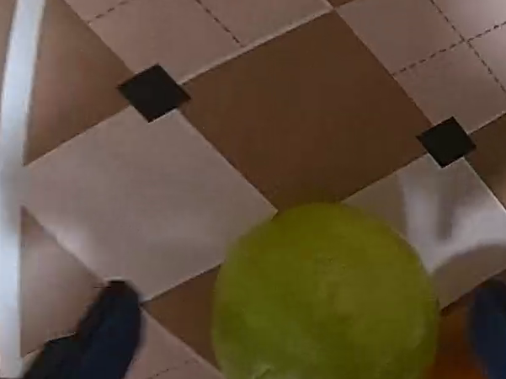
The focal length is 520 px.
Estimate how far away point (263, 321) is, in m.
0.097
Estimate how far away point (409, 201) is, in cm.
14.7
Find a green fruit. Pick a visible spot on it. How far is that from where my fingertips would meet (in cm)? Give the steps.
Where the fingertips would meet: pixel (302, 280), depth ≈ 13.1 cm
Green fruit: pixel (325, 317), depth ≈ 9.4 cm
Ahead = object depth − fingertip depth = 9.4 − 13.1 = -3.7 cm
Right of the fingertips ≈ 0.4 cm
Down from the fingertips ≈ -0.2 cm
Distance = √(ahead² + right² + down²) = √((-3.7)² + 0.4² + (-0.2)²) = 3.7 cm
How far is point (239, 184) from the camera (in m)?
0.137
